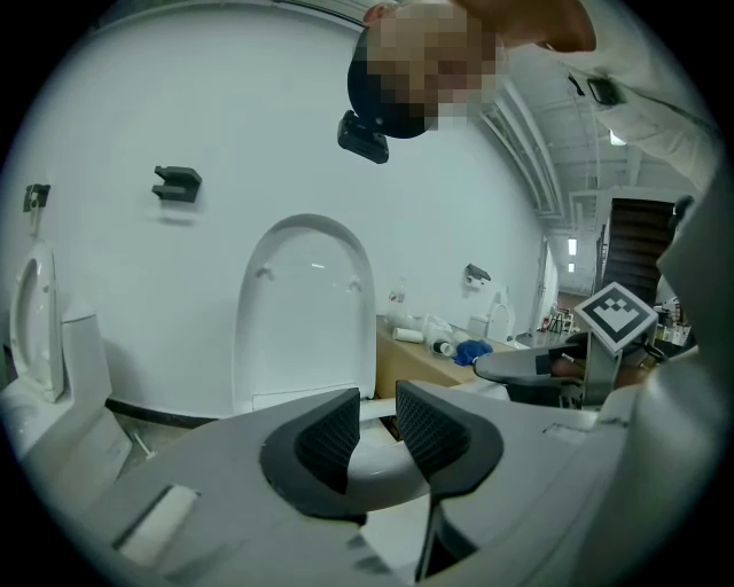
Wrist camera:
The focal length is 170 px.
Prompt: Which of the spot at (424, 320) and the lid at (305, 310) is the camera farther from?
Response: The spot at (424, 320) is further.

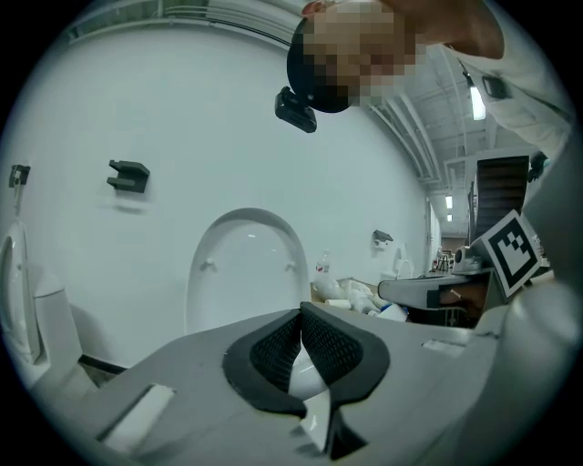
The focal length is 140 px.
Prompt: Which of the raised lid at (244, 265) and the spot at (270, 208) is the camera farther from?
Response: The spot at (270, 208) is further.

